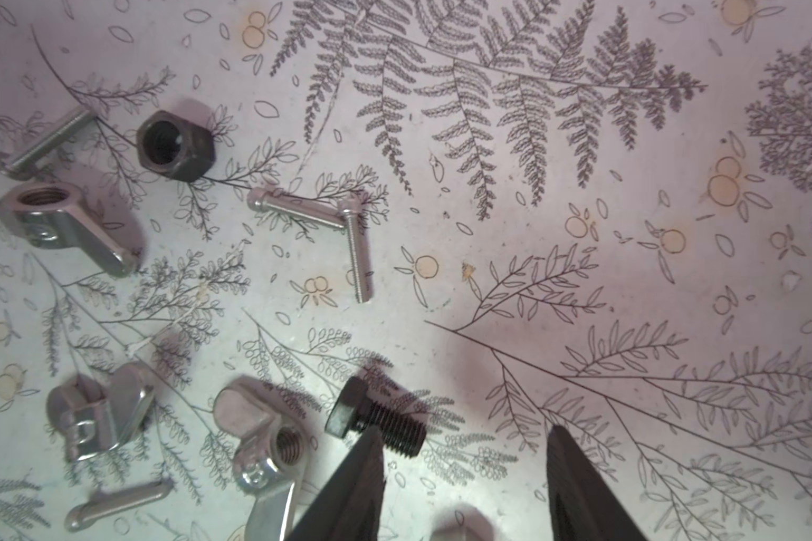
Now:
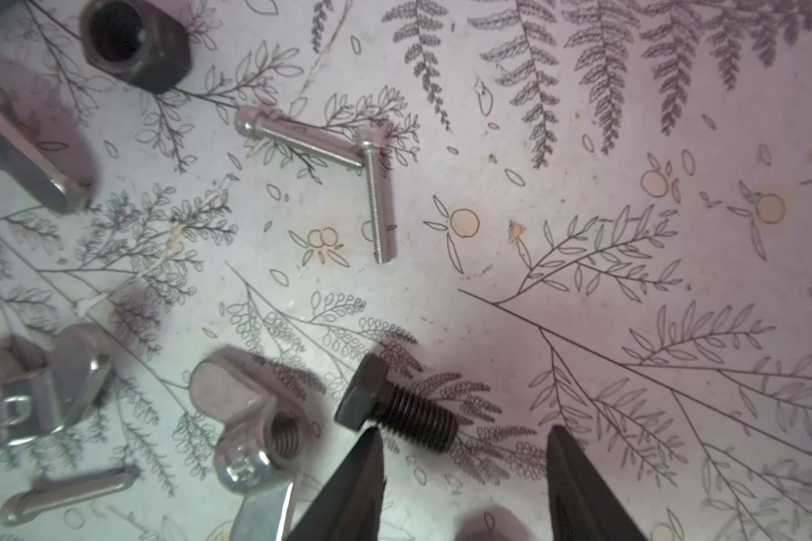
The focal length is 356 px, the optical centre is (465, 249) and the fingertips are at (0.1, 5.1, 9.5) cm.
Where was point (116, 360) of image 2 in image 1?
[157, 391]
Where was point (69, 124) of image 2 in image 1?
[125, 208]
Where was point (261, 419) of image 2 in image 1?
[269, 432]
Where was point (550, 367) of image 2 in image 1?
[502, 382]
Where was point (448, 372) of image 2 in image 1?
[419, 389]
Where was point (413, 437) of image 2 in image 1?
[392, 446]
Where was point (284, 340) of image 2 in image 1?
[287, 369]
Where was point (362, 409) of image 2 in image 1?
[344, 423]
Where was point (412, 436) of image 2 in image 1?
[391, 445]
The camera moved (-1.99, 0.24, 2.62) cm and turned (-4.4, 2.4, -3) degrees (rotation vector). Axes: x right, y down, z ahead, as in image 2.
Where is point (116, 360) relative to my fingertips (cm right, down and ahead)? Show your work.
Match in image 1: (157, 391)
Lens distortion: small
Without the rotation = (157, 391) rotated by (4.4, -2.4, 3) degrees = (132, 348)
Shift in x = 132 − 116 = 16 px
Pixels from centre = 132 − 465 = -333 px
Depth = (focal length × move right − pixels from centre × move ahead) / shift = (356 × (-1.99) − (-333) × 2.62) / 16 = (-708.44 − (-872.46)) / 16 = 164.02 / 16 = 10.3 cm
Right of the camera ≈ -10.1 cm
Down from the camera ≈ 3.0 cm
From the fingertips = (right, down, depth) − fingertips = (-10.1, 3.0, 10.3) − (0.1, 5.1, 9.5) = (-10.2, -2.1, 0.8) cm
Would the fingertips close on that exact spot? no
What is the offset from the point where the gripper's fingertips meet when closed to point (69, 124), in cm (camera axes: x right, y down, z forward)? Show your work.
Match in image 1: (125, 208)
Lens distortion: small, but non-square pixels can throw off triangulation
Estimated depth ≈ 10.7 cm
Right of the camera ≈ -12.0 cm
Down from the camera ≈ -3.5 cm
From the fingertips = (right, down, depth) − fingertips = (-12.0, -3.5, 10.7) − (0.1, 5.1, 9.5) = (-12.1, -8.6, 1.2) cm
Would the fingertips close on that exact spot? no
